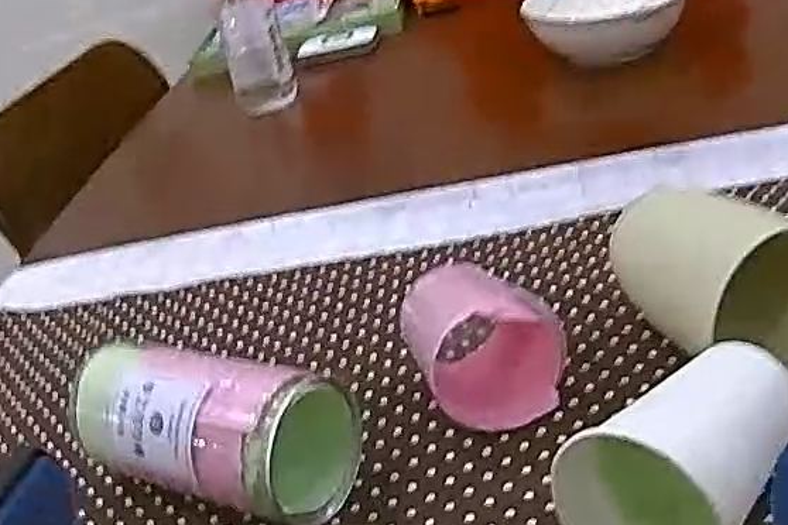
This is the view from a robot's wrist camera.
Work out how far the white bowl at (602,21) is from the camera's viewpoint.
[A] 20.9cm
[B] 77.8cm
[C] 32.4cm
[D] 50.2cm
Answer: B
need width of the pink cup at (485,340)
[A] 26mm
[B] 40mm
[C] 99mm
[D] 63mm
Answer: D
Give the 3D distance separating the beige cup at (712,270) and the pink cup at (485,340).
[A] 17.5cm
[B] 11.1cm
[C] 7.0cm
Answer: B
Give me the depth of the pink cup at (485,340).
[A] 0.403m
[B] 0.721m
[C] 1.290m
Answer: A
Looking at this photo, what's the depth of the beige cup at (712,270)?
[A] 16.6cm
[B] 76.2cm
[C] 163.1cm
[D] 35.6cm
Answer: D
